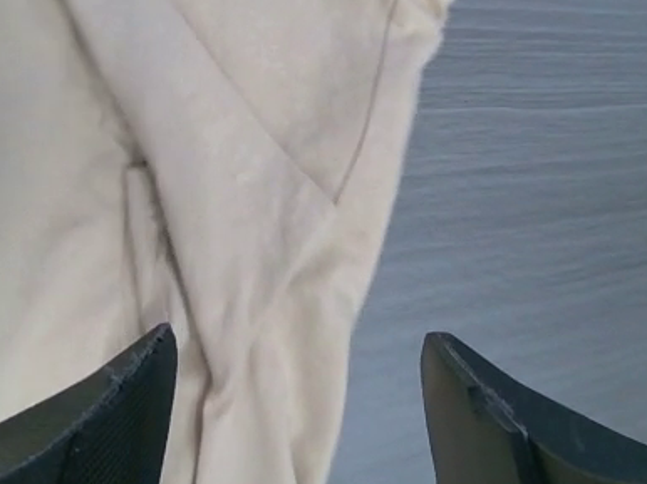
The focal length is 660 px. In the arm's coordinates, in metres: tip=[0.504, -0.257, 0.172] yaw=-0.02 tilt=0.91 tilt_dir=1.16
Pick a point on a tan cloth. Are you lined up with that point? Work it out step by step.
Tan cloth: pixel (143, 77)
Where the gripper would land if it went straight down: (144, 280)
Gap right in the image ≈ -0.001 m
Gap up in the image ≈ 0.089 m
Image right, in the arm's axes = (cos(yaw), sin(yaw)) = (cos(-0.02), sin(-0.02)) = (1.000, -0.020)
Image up, in the arm's axes = (-sin(yaw), cos(yaw)) = (0.020, 1.000)
Move = gap right * image right + gap up * image up = -0.001 * (1.000, -0.020) + 0.089 * (0.020, 1.000) = (0.001, 0.089) m
Goal = tip + move = (0.504, -0.257) + (0.001, 0.089) = (0.505, -0.168) m
Length of the move = sqrt(0.001^2 + 0.089^2) = 0.089 m
Lined up (within 0.02 m)? 0.089 >= 0.02, so no
